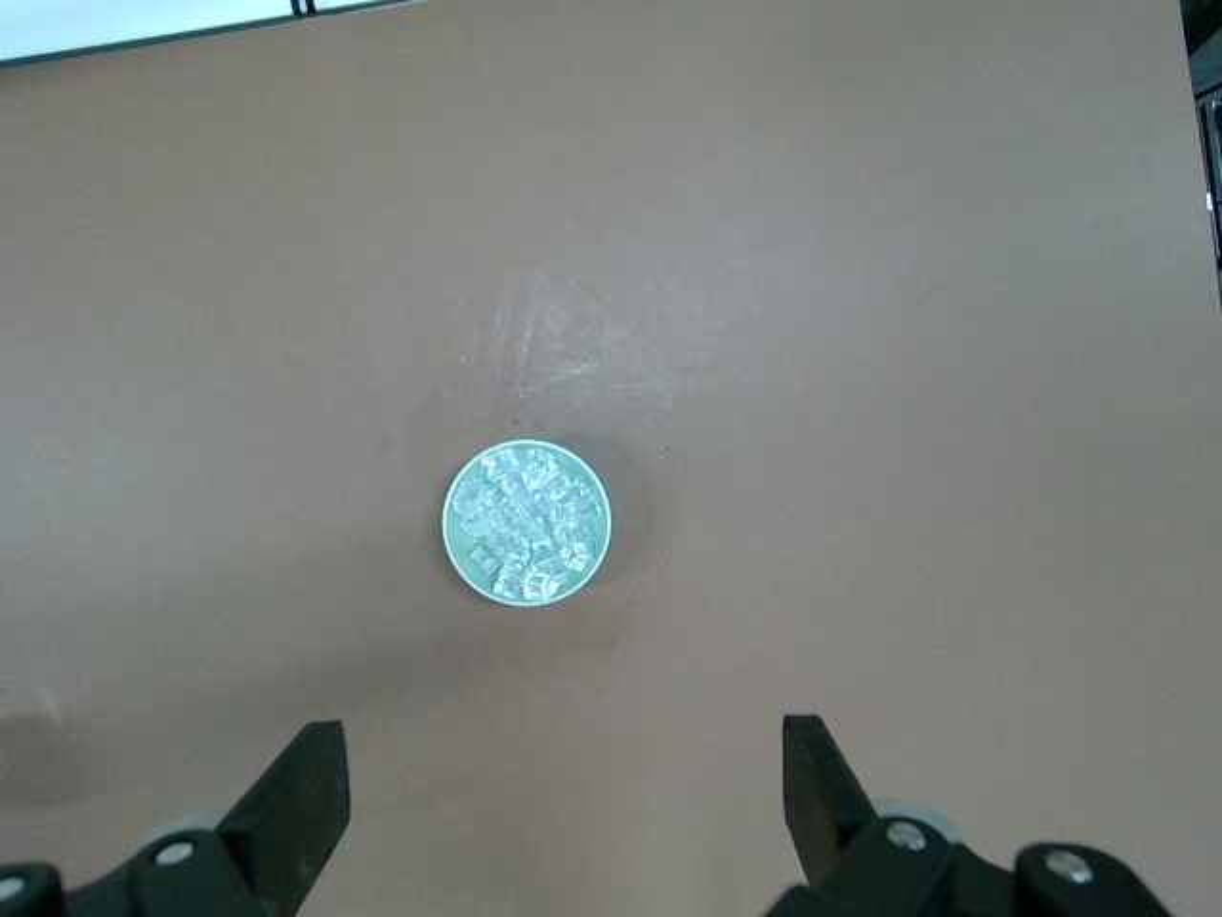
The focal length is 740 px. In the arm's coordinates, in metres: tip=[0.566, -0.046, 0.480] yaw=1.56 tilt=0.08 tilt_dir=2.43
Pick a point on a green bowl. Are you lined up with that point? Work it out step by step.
Green bowl: at (562, 514)
Where the gripper would land: (569, 505)
Offset right in the picture ≈ -0.006 m
Offset up in the picture ≈ -0.007 m
Picture right, in the arm's axes = (cos(yaw), sin(yaw)) = (cos(1.56), sin(1.56)) = (0.011, 1.000)
Picture up, in the arm's axes = (-sin(yaw), cos(yaw)) = (-1.000, 0.011)
Move = offset right * picture right + offset up * picture up = -0.006 * (0.011, 1.000) + (-0.007) * (-1.000, 0.011) = (0.007, -0.006) m
Target = tip + move = (0.566, -0.046) + (0.007, -0.006) = (0.573, -0.052) m
Length of the move = sqrt(0.007^2 + (-0.006)^2) = 0.009 m
Lined up (within 0.02 m)? 0.009 < 0.02, so yes
